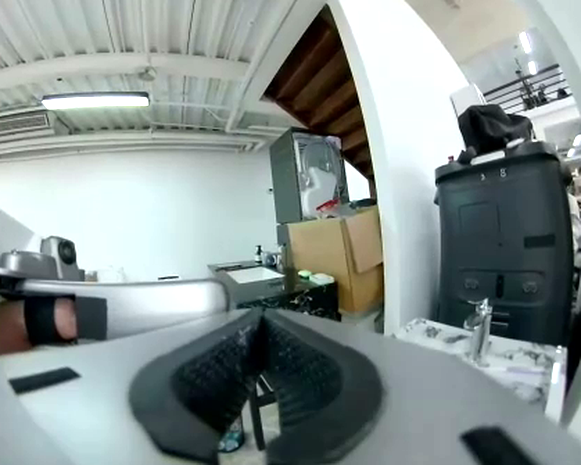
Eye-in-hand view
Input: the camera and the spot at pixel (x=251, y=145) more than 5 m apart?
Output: no
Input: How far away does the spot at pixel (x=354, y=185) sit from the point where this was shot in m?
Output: approx. 2.89 m
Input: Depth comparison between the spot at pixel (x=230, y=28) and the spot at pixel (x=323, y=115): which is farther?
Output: the spot at pixel (x=323, y=115)
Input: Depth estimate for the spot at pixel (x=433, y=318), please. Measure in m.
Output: approx. 1.07 m
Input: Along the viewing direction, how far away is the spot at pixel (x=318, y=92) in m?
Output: approx. 1.92 m
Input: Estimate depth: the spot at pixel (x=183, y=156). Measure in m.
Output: approx. 2.81 m
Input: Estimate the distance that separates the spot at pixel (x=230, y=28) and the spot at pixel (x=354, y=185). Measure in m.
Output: approx. 2.40 m
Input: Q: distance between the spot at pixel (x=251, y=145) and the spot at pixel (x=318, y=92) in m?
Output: approx. 1.54 m
